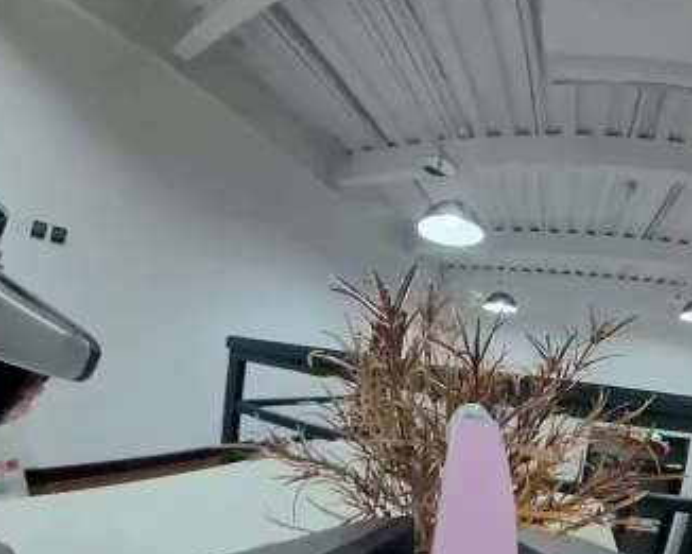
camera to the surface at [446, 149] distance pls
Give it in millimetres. ~2788 millimetres
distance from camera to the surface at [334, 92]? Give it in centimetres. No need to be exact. ~261 centimetres
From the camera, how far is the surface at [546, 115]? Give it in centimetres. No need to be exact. ~217 centimetres
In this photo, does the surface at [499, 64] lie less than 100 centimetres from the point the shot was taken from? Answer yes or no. no
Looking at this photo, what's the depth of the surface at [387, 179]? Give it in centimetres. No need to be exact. ~315 centimetres
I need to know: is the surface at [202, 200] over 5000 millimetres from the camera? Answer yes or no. no
